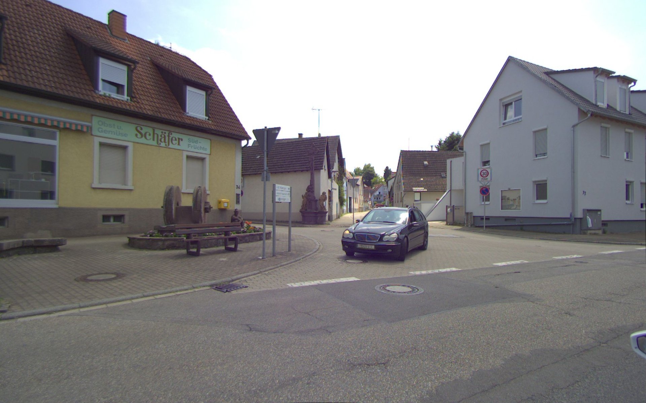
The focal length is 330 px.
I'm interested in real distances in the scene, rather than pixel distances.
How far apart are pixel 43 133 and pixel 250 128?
10.3m

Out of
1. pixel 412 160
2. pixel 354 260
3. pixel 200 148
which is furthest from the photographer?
pixel 412 160

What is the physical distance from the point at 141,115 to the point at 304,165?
13586mm

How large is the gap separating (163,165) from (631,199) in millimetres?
27226

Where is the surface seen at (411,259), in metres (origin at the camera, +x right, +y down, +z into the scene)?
(2.30, 1.42, 8.78)

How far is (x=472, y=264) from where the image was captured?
27.4 ft

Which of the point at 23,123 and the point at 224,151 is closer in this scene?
the point at 23,123

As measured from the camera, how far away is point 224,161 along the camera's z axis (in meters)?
16.8

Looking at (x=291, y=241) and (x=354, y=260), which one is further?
(x=291, y=241)

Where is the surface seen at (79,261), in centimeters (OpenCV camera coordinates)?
(-538, 120, 723)

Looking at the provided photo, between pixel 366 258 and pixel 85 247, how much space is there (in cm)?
767

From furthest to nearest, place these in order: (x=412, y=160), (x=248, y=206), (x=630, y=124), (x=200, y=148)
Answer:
(x=412, y=160) > (x=248, y=206) > (x=630, y=124) > (x=200, y=148)

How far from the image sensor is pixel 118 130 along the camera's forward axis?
12949mm

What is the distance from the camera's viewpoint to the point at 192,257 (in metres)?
7.93

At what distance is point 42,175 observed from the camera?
13849 millimetres

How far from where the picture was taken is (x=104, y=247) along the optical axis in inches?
363

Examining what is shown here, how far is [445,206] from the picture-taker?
2923 centimetres

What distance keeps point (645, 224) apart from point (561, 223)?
8.18 metres

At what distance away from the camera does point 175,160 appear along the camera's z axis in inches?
583

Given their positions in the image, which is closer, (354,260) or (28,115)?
(354,260)

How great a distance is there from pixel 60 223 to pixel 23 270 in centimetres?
605

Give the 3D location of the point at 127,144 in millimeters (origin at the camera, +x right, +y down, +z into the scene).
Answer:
(-7914, -2261, 13199)

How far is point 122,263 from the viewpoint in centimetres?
705
